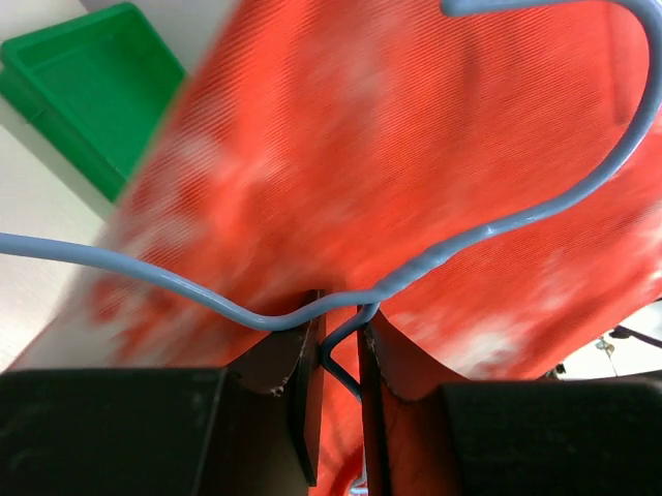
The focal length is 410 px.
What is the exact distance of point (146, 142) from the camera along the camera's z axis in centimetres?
58.6

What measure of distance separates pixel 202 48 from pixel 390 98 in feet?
2.01

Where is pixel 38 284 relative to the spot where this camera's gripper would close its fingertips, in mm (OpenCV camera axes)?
(-301, 17, 254)

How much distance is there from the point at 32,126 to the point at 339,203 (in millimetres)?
489

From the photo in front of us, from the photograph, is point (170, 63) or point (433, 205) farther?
point (170, 63)

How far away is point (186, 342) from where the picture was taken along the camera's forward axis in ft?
0.44

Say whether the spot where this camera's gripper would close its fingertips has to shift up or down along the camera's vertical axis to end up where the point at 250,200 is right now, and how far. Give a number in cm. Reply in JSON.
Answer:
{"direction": "up", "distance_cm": 3.3}

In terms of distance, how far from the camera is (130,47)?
1.948ft

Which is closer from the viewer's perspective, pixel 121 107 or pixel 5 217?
pixel 5 217

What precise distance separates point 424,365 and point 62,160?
1.727ft

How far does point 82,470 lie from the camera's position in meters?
0.03

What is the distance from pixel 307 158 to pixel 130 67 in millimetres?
616

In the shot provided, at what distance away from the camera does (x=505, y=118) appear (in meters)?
0.13

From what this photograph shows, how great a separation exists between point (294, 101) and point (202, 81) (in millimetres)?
24

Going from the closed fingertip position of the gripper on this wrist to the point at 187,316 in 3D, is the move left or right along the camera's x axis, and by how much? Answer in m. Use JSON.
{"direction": "left", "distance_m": 0.049}

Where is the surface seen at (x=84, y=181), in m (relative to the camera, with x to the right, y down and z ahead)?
(-0.304, -0.081, 0.482)

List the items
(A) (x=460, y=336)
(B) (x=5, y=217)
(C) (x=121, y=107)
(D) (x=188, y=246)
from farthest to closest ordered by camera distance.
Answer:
(C) (x=121, y=107) → (B) (x=5, y=217) → (A) (x=460, y=336) → (D) (x=188, y=246)

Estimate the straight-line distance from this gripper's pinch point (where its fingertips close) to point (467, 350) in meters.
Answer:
0.07

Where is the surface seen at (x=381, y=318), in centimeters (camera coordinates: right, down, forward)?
(1.3, 2.0, 11.4)

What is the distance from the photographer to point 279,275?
0.416 feet

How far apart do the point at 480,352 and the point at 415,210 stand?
8.6 centimetres

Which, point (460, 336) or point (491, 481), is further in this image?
point (460, 336)

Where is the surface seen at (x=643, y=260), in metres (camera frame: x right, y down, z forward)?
(0.132, 0.005, 0.172)

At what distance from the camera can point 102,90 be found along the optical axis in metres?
0.54

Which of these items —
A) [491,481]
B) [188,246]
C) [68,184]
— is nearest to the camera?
[491,481]

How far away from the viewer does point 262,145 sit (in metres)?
0.11

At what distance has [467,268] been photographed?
0.15m
